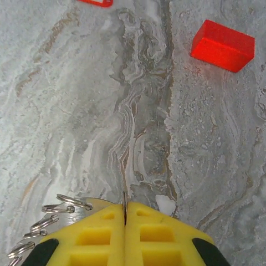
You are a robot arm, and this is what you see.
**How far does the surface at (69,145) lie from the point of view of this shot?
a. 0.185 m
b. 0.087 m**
a

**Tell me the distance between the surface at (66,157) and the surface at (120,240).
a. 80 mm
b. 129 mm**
b

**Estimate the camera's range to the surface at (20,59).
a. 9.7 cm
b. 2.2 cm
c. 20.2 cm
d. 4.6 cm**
c

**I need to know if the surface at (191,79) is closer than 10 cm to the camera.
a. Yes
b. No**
b

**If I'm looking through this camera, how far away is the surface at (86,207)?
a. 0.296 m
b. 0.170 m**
b

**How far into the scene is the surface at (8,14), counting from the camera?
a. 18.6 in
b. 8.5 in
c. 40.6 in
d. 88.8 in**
b

